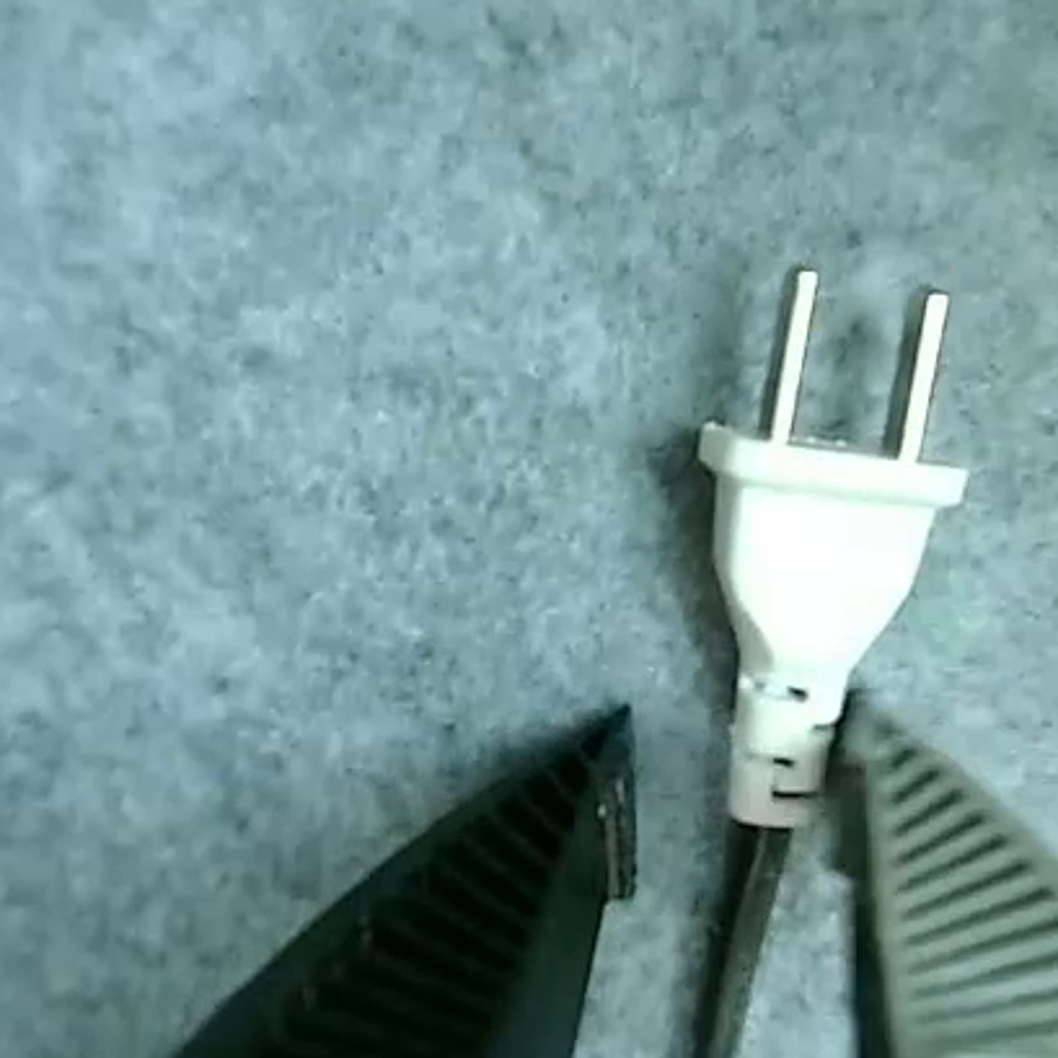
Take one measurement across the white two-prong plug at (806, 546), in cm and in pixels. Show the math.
Physical size: about 1.9 cm
Opposite edges: (716, 555), (927, 536)
Apparent size = sqrt((927 - 716)^2 + (555 - 536)^2) = 212 px
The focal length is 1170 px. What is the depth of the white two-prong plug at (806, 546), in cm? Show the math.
Distance from the camera = focal length * physical size / apparent size = 1170 * 1.9 / 212 = 10.5 cm
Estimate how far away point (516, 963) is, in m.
0.094
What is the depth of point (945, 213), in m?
0.111
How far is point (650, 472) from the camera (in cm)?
11.2
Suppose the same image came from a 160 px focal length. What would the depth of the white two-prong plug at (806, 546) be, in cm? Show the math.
Distance from the camera = focal length * physical size / apparent size = 160 * 1.9 / 212 = 1.4 cm
